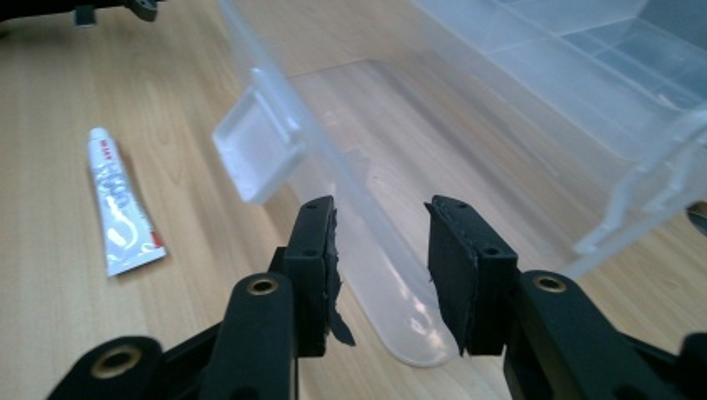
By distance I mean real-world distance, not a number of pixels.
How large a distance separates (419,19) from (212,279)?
435 mm

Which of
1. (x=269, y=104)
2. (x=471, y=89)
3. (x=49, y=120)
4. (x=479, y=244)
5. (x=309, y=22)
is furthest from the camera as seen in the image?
(x=309, y=22)

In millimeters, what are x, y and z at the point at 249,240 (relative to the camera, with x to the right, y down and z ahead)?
(-73, 28, 257)

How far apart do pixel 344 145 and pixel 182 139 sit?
0.464 ft

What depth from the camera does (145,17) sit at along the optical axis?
376 millimetres

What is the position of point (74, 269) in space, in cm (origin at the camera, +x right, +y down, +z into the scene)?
(-18.1, 4.4, 23.3)

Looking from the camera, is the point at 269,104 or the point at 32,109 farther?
the point at 32,109

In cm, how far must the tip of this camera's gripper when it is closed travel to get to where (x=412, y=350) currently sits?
13.8

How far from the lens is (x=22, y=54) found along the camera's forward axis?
37.1 centimetres

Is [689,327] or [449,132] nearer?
[689,327]

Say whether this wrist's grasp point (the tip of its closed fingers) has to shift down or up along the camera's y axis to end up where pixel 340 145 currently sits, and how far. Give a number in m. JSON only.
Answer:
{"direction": "up", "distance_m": 0.058}

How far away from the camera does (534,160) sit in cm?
33.4

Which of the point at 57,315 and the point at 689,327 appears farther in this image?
the point at 689,327

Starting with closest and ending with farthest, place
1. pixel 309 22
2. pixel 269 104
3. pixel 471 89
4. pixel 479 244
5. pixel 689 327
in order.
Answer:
pixel 479 244
pixel 269 104
pixel 689 327
pixel 471 89
pixel 309 22

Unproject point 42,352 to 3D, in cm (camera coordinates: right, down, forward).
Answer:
(-17.4, 8.5, 20.2)

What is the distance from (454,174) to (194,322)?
23.0cm

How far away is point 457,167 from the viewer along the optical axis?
32.1cm

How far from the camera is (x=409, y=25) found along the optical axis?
479mm

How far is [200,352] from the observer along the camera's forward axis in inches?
2.49

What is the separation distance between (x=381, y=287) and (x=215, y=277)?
0.110m

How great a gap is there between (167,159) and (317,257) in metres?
0.272

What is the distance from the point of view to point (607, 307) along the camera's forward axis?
24.9 centimetres

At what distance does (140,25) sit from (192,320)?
382 mm

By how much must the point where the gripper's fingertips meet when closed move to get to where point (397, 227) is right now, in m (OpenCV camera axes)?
(0.026, 0.012, 0.163)

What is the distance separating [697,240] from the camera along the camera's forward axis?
0.961ft

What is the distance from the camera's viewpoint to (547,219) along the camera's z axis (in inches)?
11.53

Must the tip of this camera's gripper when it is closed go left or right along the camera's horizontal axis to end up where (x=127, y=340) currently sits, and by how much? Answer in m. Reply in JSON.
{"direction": "left", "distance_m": 0.046}
